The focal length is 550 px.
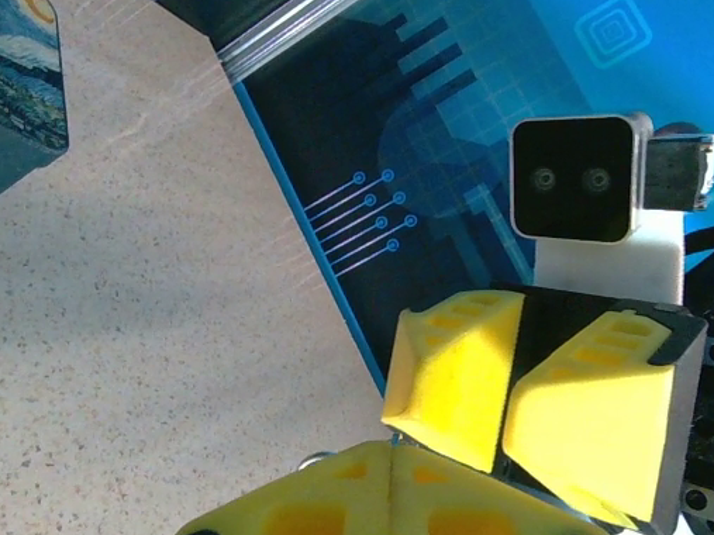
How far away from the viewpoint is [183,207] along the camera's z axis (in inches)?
20.27

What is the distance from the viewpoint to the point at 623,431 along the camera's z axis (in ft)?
0.373

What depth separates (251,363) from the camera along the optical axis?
0.487m

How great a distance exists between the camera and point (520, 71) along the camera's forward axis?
72.8 centimetres

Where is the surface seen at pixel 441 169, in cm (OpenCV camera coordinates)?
(11.9, -13.6, 76.3)

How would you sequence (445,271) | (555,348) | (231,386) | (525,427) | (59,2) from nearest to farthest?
(525,427) < (555,348) < (231,386) < (59,2) < (445,271)

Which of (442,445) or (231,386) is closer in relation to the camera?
(442,445)

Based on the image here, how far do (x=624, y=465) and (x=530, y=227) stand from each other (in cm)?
9.7

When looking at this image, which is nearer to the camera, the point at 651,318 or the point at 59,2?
the point at 651,318

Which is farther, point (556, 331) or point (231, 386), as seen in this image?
point (231, 386)

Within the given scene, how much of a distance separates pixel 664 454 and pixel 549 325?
0.072 meters

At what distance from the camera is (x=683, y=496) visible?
165mm

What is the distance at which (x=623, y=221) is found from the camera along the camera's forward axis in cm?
17.4

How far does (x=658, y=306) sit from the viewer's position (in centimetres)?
16.0

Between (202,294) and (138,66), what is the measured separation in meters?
0.266

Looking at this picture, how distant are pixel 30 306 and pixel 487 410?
0.274 meters

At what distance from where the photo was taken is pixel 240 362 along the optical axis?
0.473 m

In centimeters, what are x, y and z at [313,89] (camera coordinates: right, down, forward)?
(-6.5, -26.8, 83.1)

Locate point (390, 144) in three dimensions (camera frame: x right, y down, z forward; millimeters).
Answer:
(49, -177, 789)

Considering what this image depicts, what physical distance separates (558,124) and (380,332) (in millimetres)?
625

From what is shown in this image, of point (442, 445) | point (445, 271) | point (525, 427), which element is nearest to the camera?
point (525, 427)

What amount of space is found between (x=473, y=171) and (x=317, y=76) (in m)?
0.280

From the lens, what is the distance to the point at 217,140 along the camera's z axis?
0.658 m
